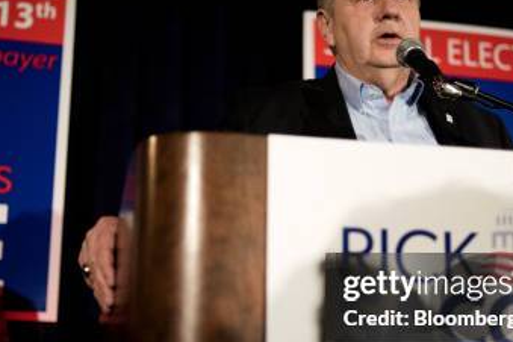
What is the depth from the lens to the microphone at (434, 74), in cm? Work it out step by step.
Opposite edges: (402, 40), (474, 96)
True span parallel to the image plane ≈ 16.4 cm
Apparent span = √((474 − 402)² + (96 − 40)²) = 91 px
Focal length ≈ 690 px
Distance = focal length × true span ÷ apparent span = 690 × 16.4 ÷ 91 = 124.4 cm
